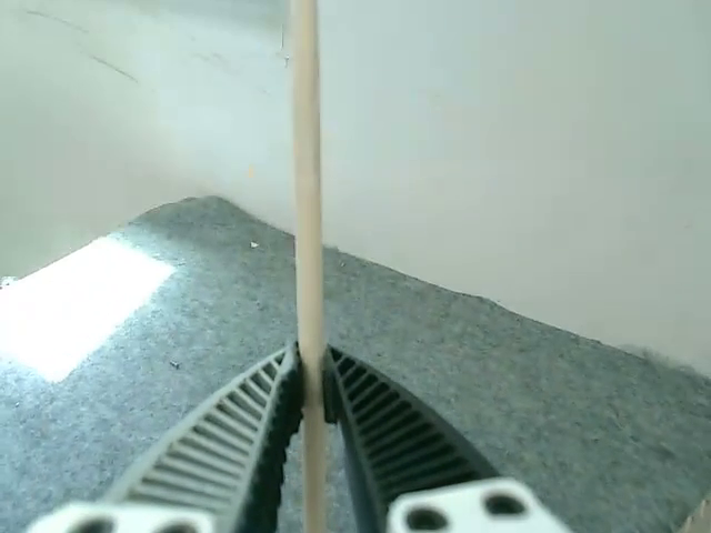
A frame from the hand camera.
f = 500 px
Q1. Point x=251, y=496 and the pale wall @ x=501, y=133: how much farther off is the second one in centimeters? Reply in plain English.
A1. The pale wall @ x=501, y=133 sits 32.5cm further back.

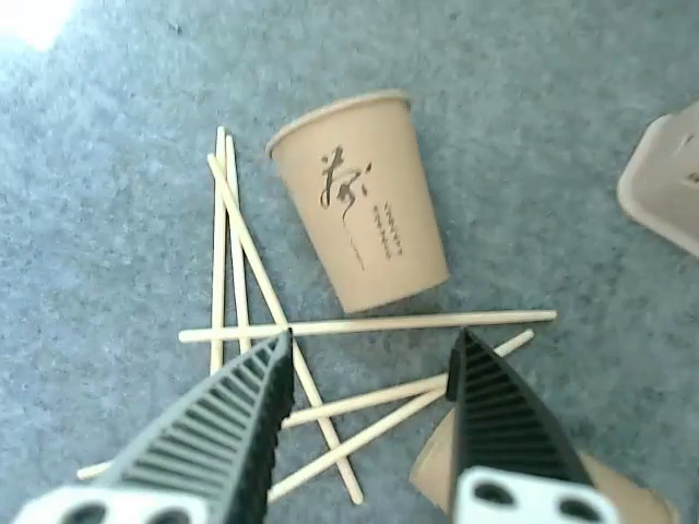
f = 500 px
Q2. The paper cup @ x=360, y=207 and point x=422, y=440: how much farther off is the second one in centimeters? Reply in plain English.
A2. Point x=422, y=440 sits 5.2cm further back.

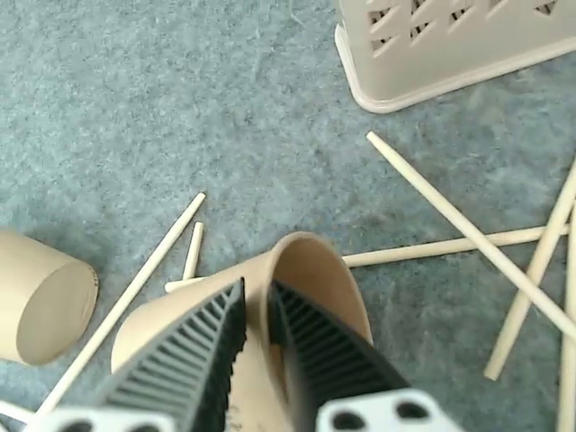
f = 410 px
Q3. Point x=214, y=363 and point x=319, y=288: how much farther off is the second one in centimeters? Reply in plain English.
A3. Point x=319, y=288 sits 8.8cm further back.

